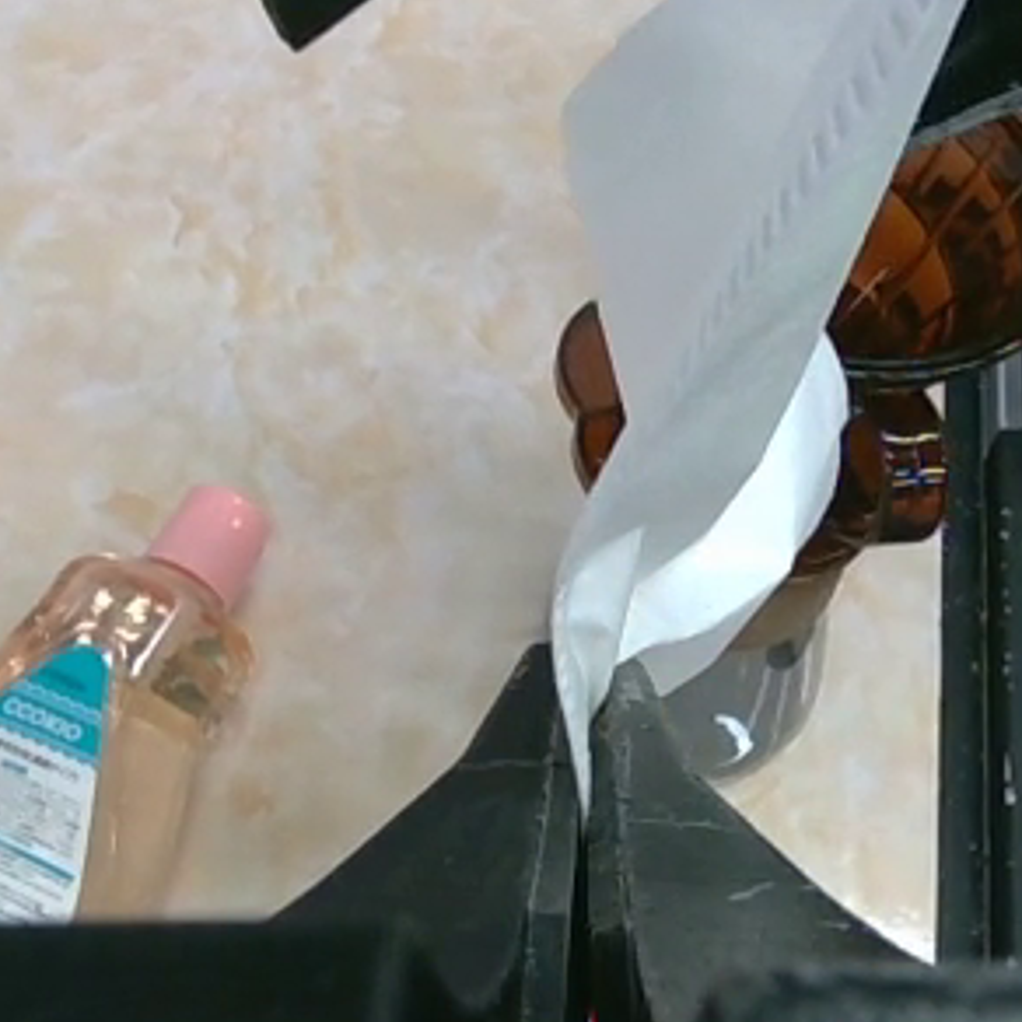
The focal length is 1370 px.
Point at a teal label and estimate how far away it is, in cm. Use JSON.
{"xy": [54, 705], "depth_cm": 36.1}
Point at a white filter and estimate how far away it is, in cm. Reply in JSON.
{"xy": [740, 131], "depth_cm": 11.5}
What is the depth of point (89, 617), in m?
0.377
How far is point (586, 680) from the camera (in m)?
0.124
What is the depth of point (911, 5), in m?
0.108
